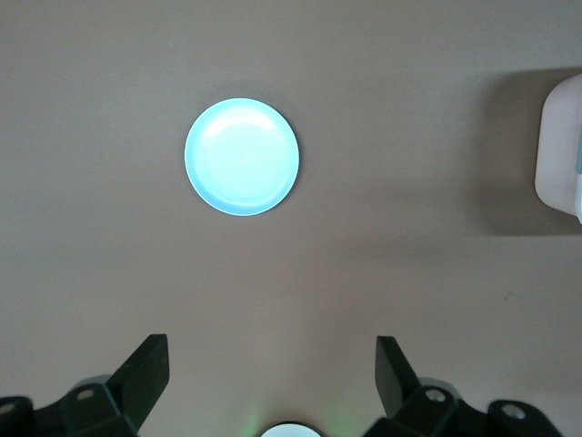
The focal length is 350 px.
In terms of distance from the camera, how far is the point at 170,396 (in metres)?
0.693

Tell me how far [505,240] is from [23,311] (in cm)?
88.9

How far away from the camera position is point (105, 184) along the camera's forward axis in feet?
1.994

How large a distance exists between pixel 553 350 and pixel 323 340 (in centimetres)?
40.8

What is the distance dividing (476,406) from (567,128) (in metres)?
0.507

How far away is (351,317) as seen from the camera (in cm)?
63.1

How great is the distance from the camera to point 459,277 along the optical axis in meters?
0.603

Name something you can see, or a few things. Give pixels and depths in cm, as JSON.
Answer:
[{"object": "blue plate", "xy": [240, 156], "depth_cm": 57.8}]

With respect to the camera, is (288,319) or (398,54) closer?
(398,54)

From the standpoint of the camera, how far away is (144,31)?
55.0 centimetres

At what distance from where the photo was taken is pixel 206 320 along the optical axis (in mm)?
651

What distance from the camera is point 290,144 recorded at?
0.561 metres

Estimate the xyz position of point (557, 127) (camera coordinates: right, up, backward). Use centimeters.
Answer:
(36.6, 13.2, -48.4)

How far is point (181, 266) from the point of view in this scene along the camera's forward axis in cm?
63.1

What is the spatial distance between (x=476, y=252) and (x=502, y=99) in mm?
246

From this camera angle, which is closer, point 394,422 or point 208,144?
point 394,422

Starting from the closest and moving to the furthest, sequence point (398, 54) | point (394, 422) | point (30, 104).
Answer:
point (394, 422)
point (398, 54)
point (30, 104)

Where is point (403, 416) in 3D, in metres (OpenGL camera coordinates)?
(0.030, -0.053, -0.095)
